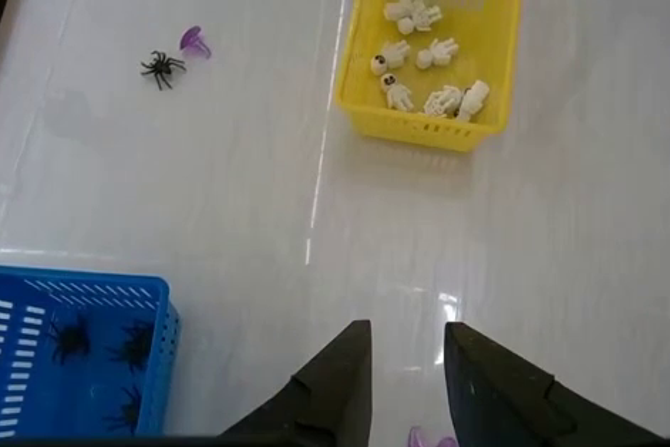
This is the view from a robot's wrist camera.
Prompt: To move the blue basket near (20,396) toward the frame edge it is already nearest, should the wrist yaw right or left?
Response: right

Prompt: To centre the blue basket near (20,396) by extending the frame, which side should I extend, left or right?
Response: left

